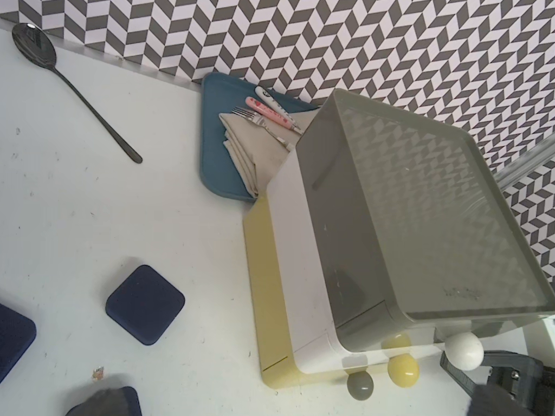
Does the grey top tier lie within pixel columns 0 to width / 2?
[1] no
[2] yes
1

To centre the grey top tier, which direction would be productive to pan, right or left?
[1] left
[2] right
2

